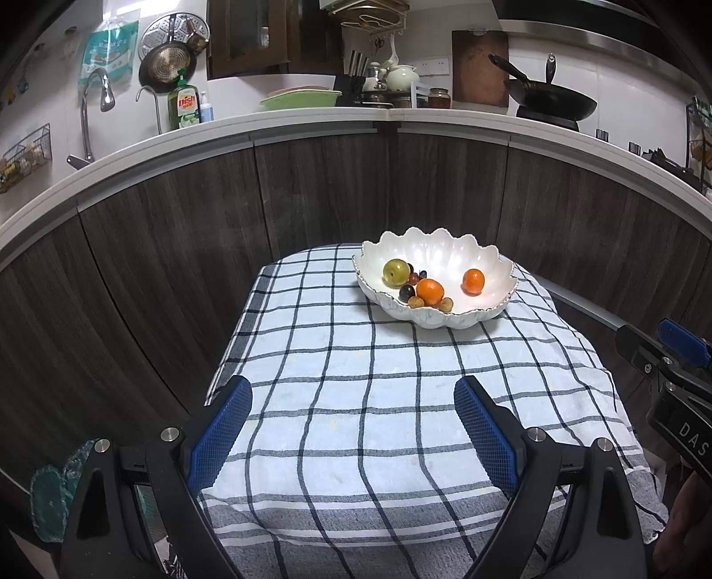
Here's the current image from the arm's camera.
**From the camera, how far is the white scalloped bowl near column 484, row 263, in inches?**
The white scalloped bowl near column 484, row 263 sits about 19 inches away.

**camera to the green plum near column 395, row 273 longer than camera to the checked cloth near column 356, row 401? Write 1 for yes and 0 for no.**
1

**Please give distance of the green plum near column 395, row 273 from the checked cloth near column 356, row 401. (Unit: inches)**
Best guess: 10 inches.

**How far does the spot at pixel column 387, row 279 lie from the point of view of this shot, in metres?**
The spot at pixel column 387, row 279 sits about 0.48 metres away.

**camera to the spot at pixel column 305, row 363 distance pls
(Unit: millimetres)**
I'd say 363 millimetres.

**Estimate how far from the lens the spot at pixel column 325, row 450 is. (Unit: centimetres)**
I'd say 26 centimetres.

